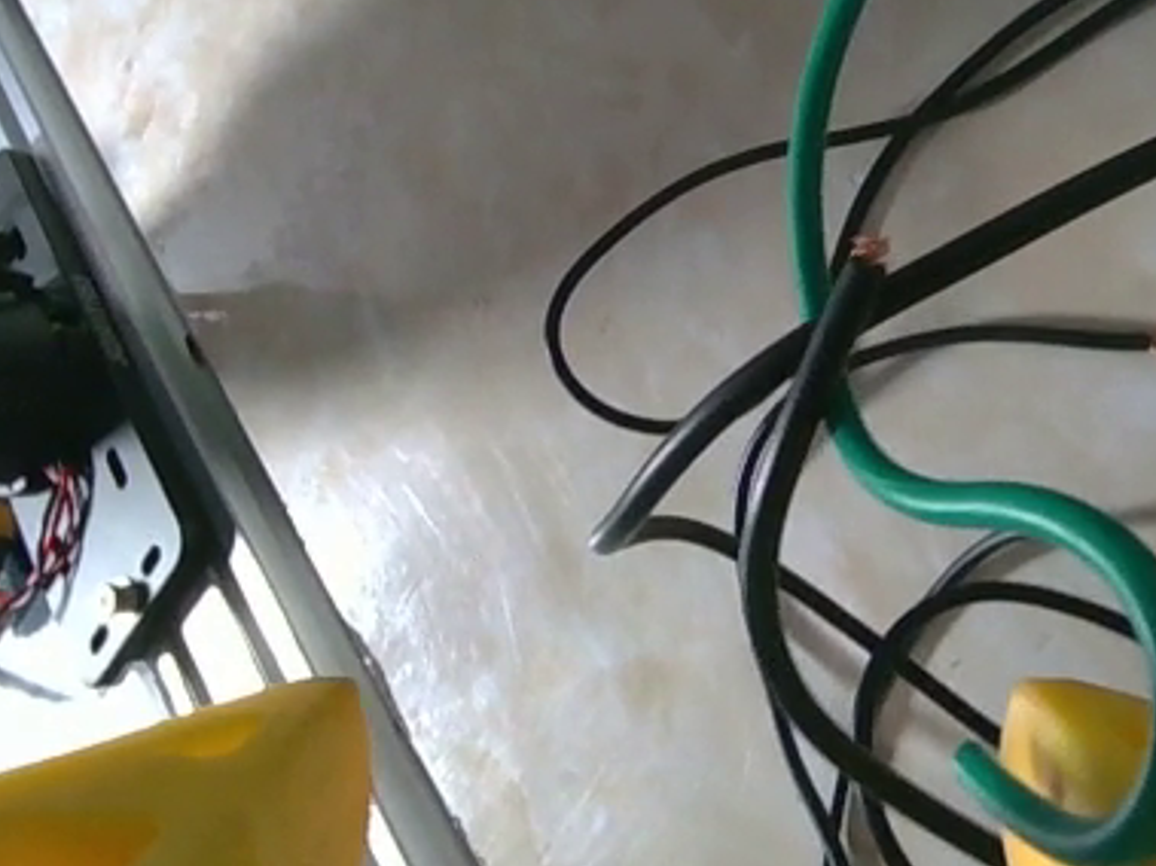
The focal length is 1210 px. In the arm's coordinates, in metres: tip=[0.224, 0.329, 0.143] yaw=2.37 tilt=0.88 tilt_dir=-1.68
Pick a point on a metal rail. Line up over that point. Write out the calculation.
Metal rail: pixel (166, 336)
Where the gripper would land: (1153, 625)
Gap right in the picture: about -0.292 m
Gap up in the picture: about 0.076 m
Picture right, in the arm's axes = (cos(yaw), sin(yaw)) = (cos(2.37), sin(2.37)) = (-0.717, 0.697)
Picture up, in the arm's axes = (-sin(yaw), cos(yaw)) = (-0.697, -0.717)
Move = gap right * picture right + gap up * picture up = -0.292 * (-0.717, 0.697) + 0.076 * (-0.697, -0.717) = (0.156, -0.258) m
Goal = tip + move = (0.224, 0.329) + (0.156, -0.258) = (0.380, 0.071) m
Distance to move = sqrt(0.156^2 + (-0.258)^2) = 0.301 m
Already lined up (within 0.02 m)? 0.301 >= 0.02, so no
